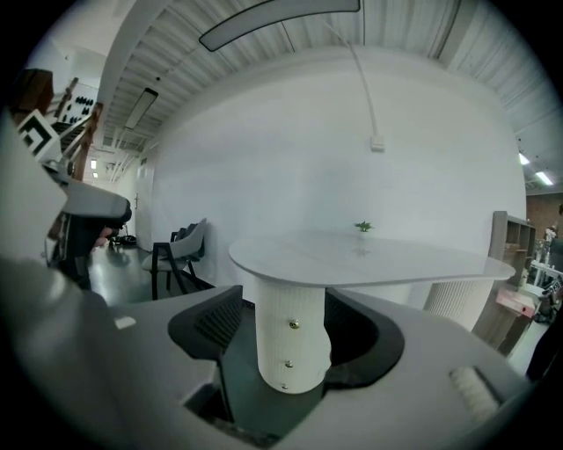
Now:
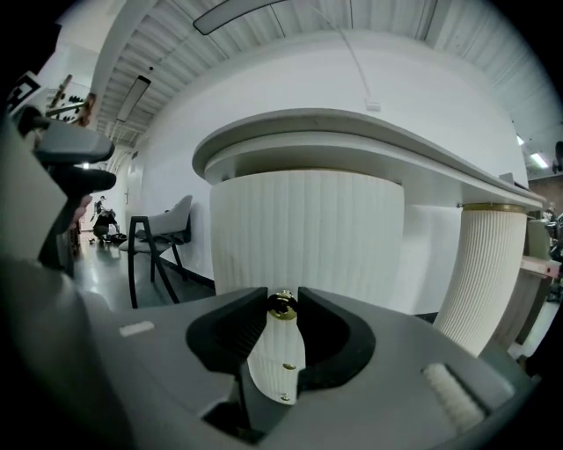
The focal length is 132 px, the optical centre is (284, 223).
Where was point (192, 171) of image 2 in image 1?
[204, 188]
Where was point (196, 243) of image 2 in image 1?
[209, 257]
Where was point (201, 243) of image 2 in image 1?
[214, 258]
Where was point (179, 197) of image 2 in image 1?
[192, 214]
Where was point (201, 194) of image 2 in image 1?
[213, 214]
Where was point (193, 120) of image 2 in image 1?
[203, 137]
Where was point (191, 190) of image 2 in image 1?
[203, 207]
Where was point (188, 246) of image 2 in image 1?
[202, 261]
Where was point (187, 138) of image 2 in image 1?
[197, 155]
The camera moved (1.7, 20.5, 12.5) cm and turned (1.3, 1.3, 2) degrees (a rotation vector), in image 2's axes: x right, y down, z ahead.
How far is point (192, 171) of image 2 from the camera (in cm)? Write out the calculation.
Same point in image 1: (204, 188)
Lens distortion: too large to triangulate
Estimated depth ~ 97.6 cm
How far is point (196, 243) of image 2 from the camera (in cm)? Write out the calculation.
Same point in image 1: (209, 257)
Lens distortion: too large to triangulate
Estimated depth ~ 99.2 cm
